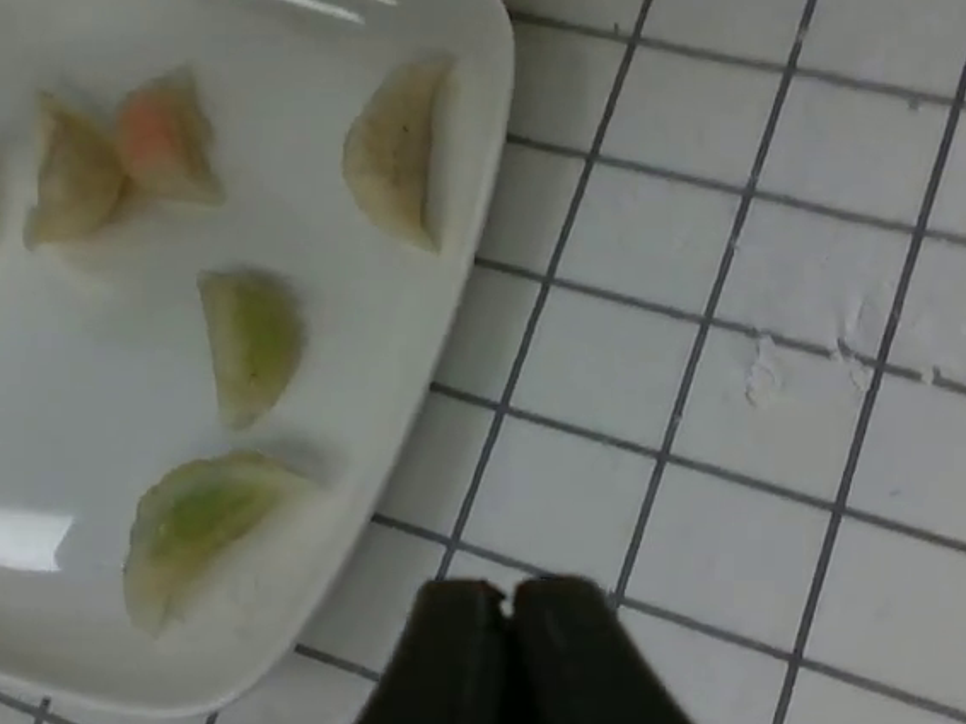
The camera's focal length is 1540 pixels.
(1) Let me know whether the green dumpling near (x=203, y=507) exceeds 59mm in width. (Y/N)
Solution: N.
